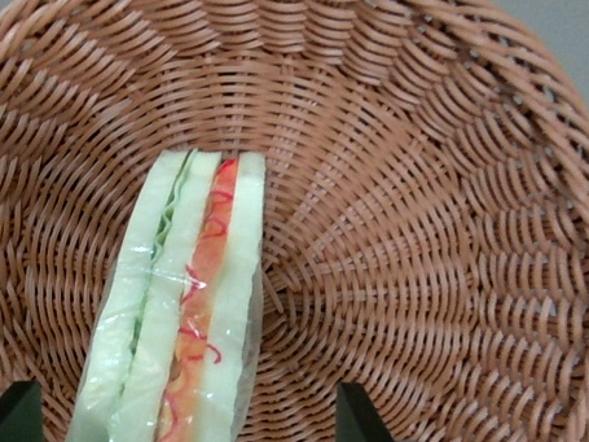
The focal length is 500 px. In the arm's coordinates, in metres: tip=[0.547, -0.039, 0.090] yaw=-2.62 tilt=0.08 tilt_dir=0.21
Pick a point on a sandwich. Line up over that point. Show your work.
Sandwich: pixel (181, 351)
Going straight down, the gripper lands at: (192, 389)
Gap right in the image ≈ -0.004 m
Gap up in the image ≈ 0.014 m
Image right, in the arm's axes = (cos(yaw), sin(yaw)) = (cos(-2.62), sin(-2.62)) = (-0.867, -0.498)
Image up, in the arm's axes = (-sin(yaw), cos(yaw)) = (0.498, -0.867)
Move = gap right × image right + gap up × image up = -0.004 × (-0.867, -0.498) + 0.014 × (0.498, -0.867) = (0.010, -0.010) m
Target = tip + move = (0.547, -0.039) + (0.010, -0.010) = (0.557, -0.049) m
Length of the move = √(0.010² + (-0.010)²) = 0.014 m
Lined up before moving (within 0.02 m)? 0.014 < 0.02, so yes
